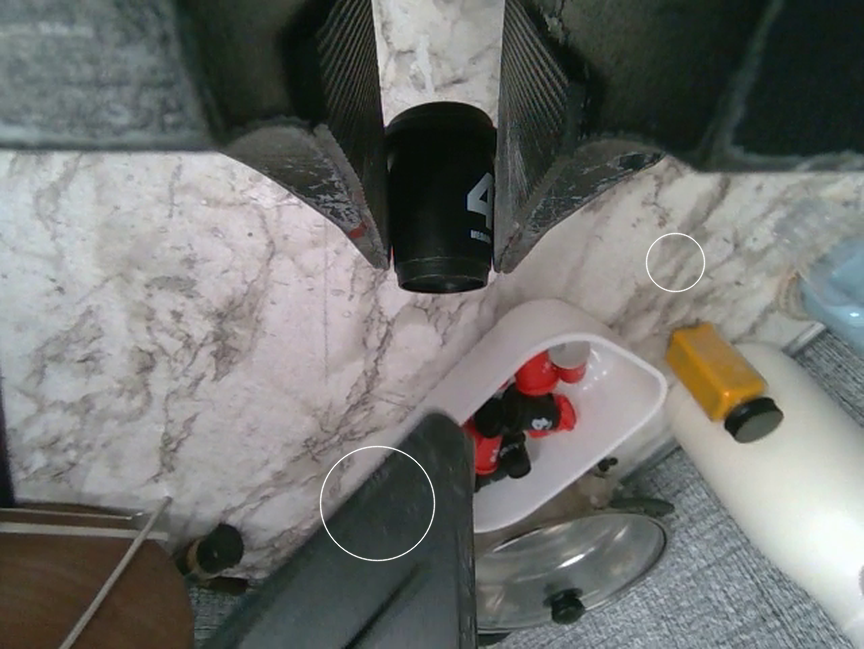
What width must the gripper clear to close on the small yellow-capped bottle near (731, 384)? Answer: Best guess: 0.055 meters.
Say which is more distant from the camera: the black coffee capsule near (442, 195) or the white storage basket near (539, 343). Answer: The more distant is the white storage basket.
